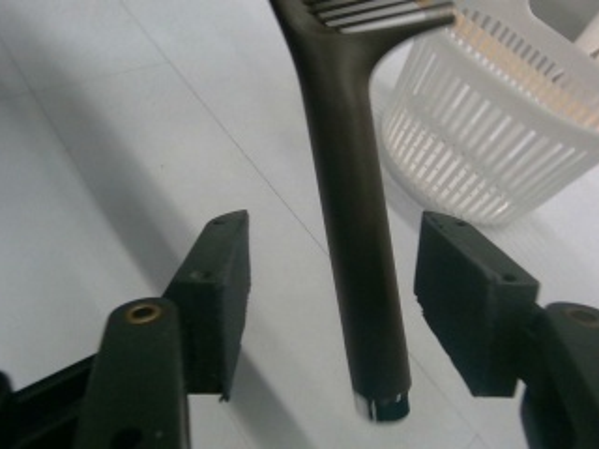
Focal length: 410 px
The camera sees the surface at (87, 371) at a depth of 6.7cm.
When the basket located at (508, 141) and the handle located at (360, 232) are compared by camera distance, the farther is the basket.
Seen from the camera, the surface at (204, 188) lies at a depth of 24.1cm.
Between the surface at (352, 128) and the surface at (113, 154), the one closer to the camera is the surface at (352, 128).
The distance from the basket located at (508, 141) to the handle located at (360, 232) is 16.6cm.
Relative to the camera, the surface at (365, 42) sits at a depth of 8.5cm.
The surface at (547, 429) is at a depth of 6.5cm.
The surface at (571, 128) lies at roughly 19.8cm from the camera.
